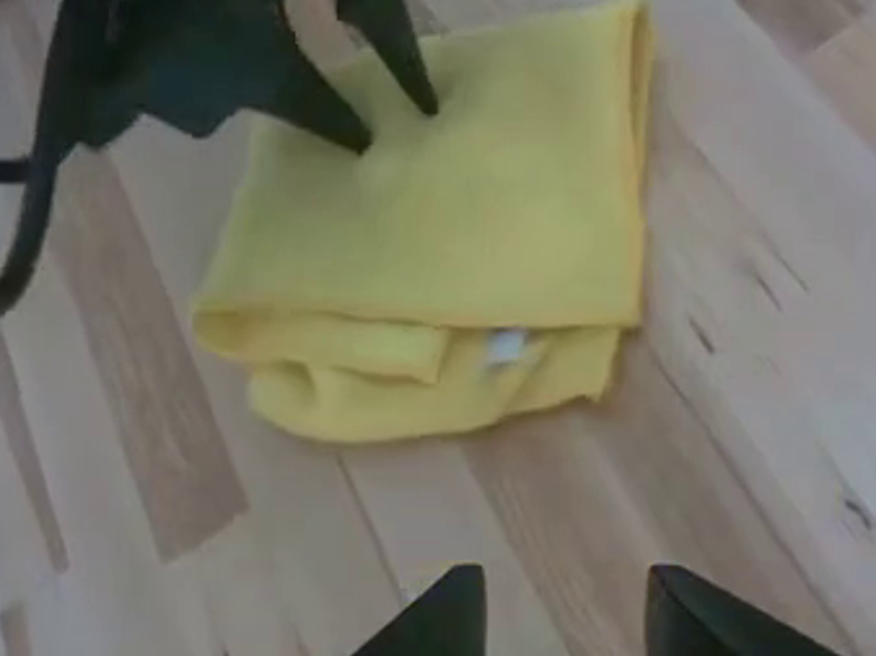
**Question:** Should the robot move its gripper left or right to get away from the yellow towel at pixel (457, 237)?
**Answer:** Right

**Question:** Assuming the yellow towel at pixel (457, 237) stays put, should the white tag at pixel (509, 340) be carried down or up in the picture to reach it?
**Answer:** Up

